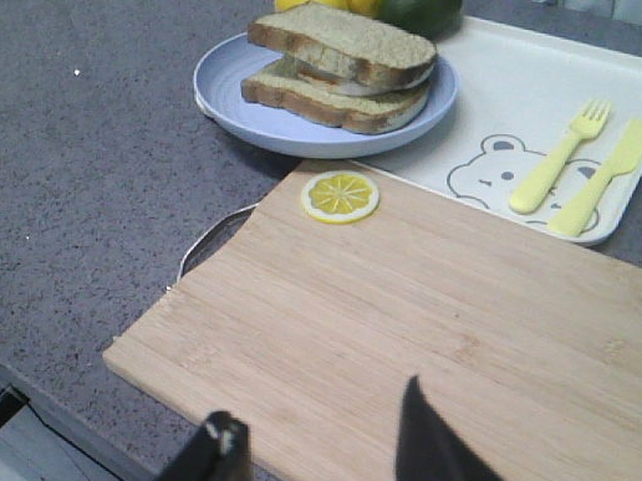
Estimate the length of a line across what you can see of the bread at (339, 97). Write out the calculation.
Real size ≈ 15.2 cm
Edges: (244, 80), (418, 111)
Size in the image = √((418 − 244)² + (111 − 80)²) = 177 px
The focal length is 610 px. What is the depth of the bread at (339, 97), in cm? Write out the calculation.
Distance from the camera = focal length × real size ÷ size in the image = 610 × 15.2 ÷ 177 = 52.4 cm
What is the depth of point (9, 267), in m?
0.451
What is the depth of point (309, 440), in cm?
33.4
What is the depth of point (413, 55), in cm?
50.9
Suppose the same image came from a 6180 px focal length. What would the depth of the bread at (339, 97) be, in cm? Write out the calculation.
Distance from the camera = focal length × real size ÷ size in the image = 6180 × 15.2 ÷ 177 = 530.7 cm
